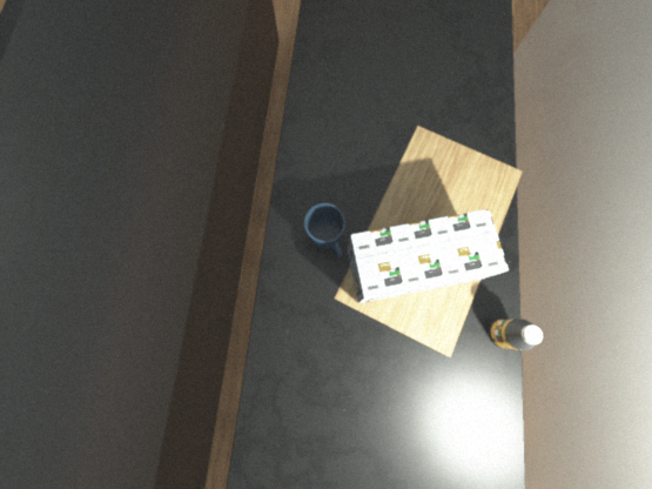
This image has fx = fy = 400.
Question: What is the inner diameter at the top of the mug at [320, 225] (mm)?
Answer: 73 mm

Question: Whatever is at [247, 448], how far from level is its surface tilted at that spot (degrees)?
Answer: 0°

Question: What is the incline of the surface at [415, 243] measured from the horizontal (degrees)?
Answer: 0°

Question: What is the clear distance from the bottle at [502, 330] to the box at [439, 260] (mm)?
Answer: 87 mm

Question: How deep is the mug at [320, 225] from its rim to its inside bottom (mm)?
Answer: 79 mm

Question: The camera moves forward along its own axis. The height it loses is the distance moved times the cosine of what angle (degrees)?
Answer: 12°

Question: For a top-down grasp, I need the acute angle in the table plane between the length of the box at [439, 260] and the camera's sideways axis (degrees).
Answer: 11°

